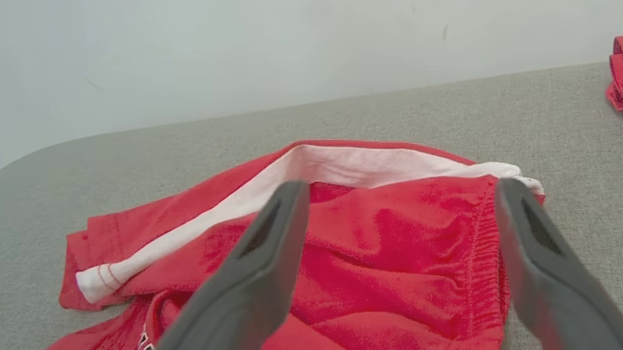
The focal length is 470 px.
(1) what depth is the spot at (141, 74) at
Answer in a sentence.
Solution: It's 75.2 centimetres away.
(2) what depth is the spot at (119, 225) at
Answer in a sentence.
Solution: It's 32.0 centimetres away.
(3) what depth is the spot at (29, 297) at
Answer in a sentence.
Solution: It's 37.1 centimetres away.
(4) what depth is the spot at (61, 89) at
Answer in a sentence.
Solution: It's 82.7 centimetres away.
(5) what depth is the spot at (60, 268) at
Answer in a sentence.
Solution: It's 38.3 centimetres away.
(6) what depth is the spot at (215, 131) at
Answer in a sentence.
Solution: It's 50.0 centimetres away.
(7) The spot at (136, 42) is how far from the camera? Answer in a sentence.
Solution: That's 71.9 centimetres.
(8) The spot at (60, 268) is how far from the spot at (141, 74)? Tell me briefly.
Solution: About 43.3 centimetres, straight-line.
